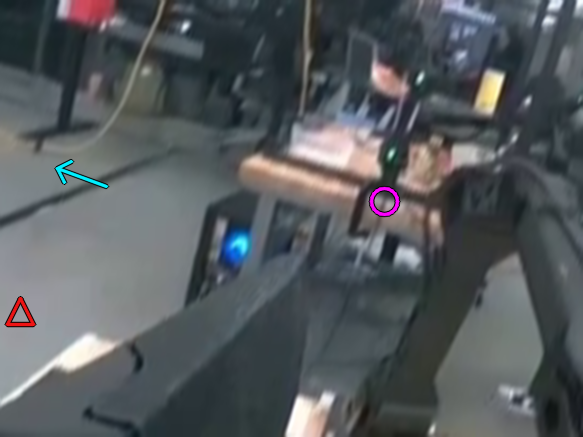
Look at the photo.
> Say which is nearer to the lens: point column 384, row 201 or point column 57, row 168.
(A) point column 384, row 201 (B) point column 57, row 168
(A) point column 384, row 201
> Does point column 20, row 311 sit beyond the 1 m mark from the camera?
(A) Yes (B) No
(A) Yes
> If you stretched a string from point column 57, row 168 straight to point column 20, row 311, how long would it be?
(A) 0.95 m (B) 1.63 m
(B) 1.63 m
